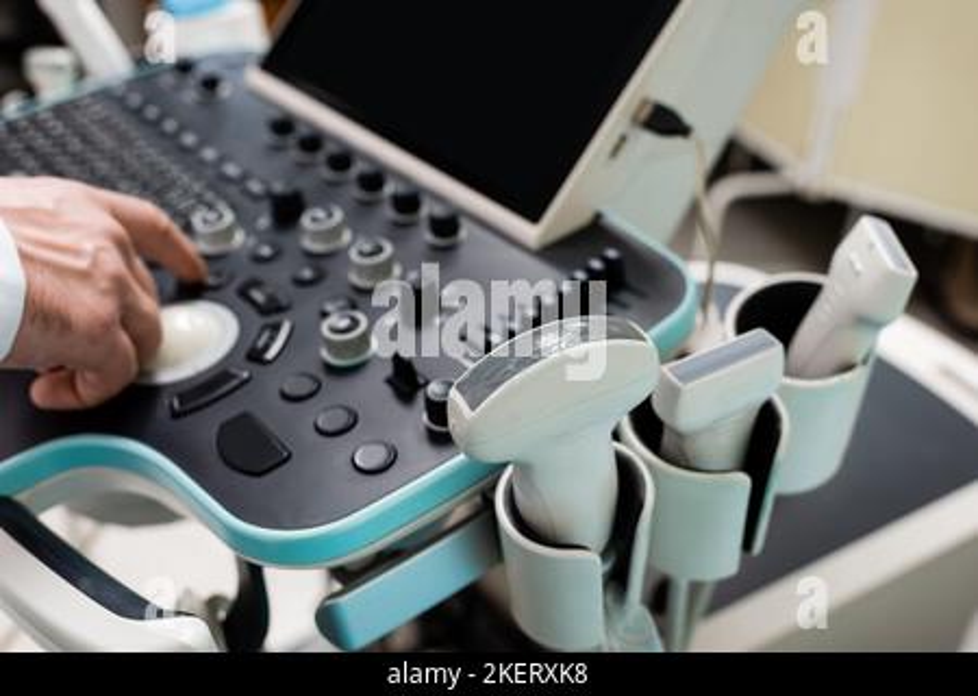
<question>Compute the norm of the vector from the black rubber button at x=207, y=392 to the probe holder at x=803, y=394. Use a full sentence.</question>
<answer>In the real scene, the black rubber button at x=207, y=392 and the probe holder at x=803, y=394 are separated by 0.281 m, point to point.</answer>
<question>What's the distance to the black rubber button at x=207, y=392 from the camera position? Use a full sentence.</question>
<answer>The distance between the camera and the black rubber button at x=207, y=392 comes out to 0.663 m.</answer>
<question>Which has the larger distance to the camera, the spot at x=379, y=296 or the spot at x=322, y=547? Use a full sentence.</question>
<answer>As for the spot at x=379, y=296 and the spot at x=322, y=547, the farther away is the spot at x=379, y=296.</answer>
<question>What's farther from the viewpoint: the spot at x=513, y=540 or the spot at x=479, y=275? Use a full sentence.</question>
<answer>Comparing the spot at x=479, y=275 and the spot at x=513, y=540, the more distant object is the spot at x=479, y=275.</answer>
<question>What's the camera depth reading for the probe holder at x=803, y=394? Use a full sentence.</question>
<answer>The probe holder at x=803, y=394 lies at roughly 0.656 m from the camera.</answer>
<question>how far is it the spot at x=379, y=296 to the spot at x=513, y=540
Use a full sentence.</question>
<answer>Going straight from the spot at x=379, y=296 to the spot at x=513, y=540 covers 0.163 m.</answer>
